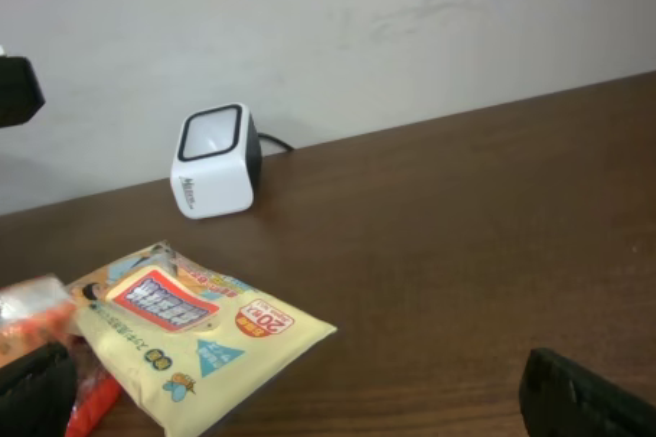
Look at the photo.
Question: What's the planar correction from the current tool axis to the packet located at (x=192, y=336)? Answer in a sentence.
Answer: You'd move 0.068 meters to the left and 0.137 meters down.

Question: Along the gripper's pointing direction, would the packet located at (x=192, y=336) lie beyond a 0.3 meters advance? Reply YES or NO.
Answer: NO

